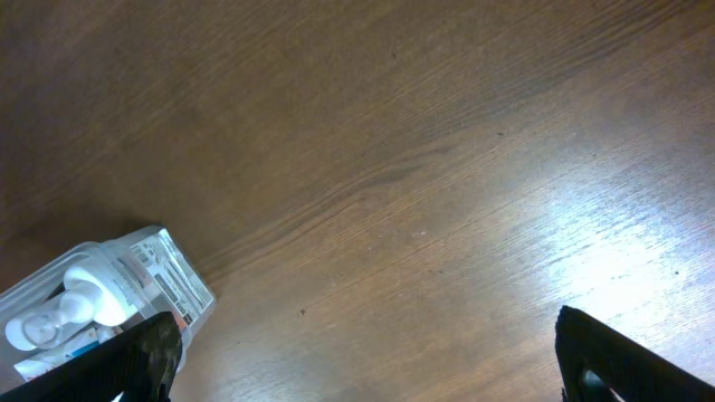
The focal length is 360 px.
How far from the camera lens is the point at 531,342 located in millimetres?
382

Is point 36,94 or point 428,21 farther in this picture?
point 36,94

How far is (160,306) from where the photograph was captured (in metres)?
0.323

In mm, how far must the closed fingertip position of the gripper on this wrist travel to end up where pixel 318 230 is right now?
279

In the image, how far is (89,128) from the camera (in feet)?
1.202

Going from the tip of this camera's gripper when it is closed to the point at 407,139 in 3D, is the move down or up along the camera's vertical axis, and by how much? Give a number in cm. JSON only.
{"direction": "up", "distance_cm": 9.2}

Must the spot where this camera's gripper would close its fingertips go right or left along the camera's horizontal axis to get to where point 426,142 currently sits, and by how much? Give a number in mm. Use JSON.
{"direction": "right", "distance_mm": 68}

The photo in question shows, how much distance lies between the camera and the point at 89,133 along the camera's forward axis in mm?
368

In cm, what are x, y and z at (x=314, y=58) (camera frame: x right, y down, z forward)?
(-3.7, -13.0, 33.4)

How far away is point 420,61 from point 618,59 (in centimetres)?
17.1

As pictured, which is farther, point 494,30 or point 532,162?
point 532,162

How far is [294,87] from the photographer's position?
0.341m

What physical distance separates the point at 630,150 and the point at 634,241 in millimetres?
90

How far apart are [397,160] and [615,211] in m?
0.214

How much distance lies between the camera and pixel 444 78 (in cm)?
32.9

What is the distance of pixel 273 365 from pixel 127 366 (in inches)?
15.15

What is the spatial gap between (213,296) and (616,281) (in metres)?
0.420

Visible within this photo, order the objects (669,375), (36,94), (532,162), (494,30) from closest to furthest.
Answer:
(669,375), (494,30), (532,162), (36,94)

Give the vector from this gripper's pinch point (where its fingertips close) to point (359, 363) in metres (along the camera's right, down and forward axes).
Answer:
(0.006, 0.148, 0.309)

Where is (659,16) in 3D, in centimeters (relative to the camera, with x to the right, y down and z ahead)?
(25.8, -15.5, 30.4)

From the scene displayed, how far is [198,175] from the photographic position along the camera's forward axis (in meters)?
0.368

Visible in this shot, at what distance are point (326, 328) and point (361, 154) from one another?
195 millimetres

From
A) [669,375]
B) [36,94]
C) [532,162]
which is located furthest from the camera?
[36,94]

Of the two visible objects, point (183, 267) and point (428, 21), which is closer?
point (428, 21)

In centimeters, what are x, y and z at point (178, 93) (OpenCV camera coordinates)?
(-17.1, -10.4, 35.1)

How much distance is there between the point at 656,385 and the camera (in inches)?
2.41

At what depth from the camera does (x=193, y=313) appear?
0.354 m
